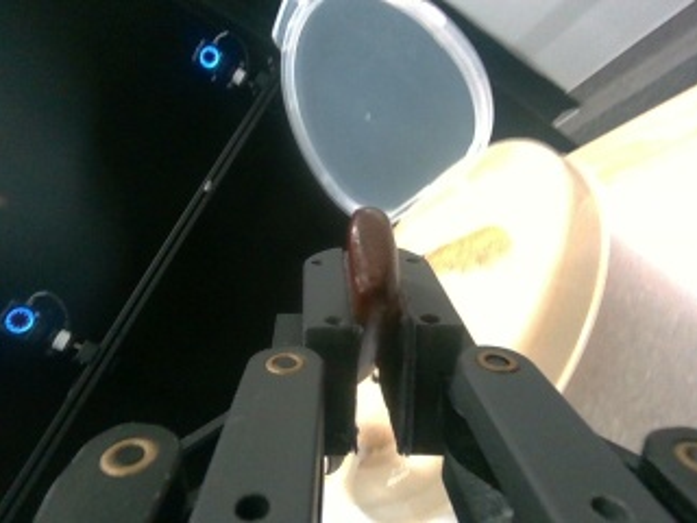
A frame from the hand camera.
Give me the direct distance from the surface at (16, 29) to the surface at (90, 341). Use inches. Just the number. Answer: 33.3
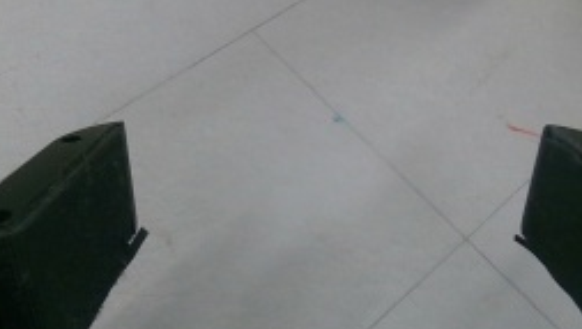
Give me the direct distance from the surface at (516, 155) to the surface at (470, 254). Use inches. Just the number. Answer: 1.4
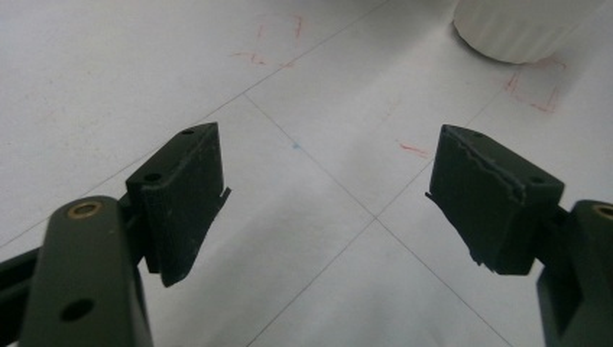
Give me the direct distance from the surface at (271, 28) to the surface at (492, 295). Use inches. Just the number. Answer: 7.0
